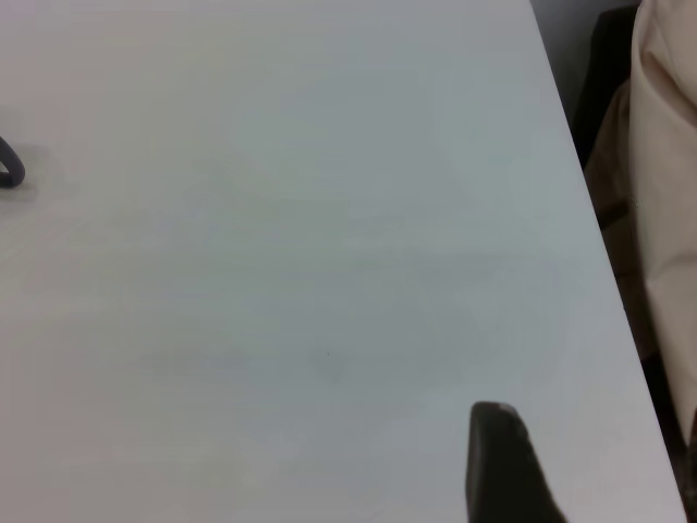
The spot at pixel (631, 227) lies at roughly 27.1 in from the camera.
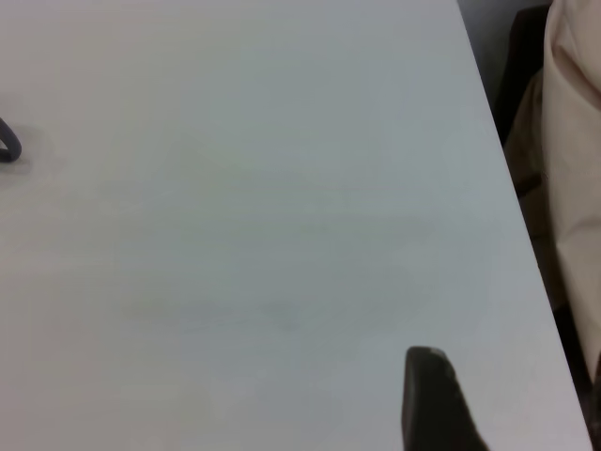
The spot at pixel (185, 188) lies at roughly 22.2 in from the camera.
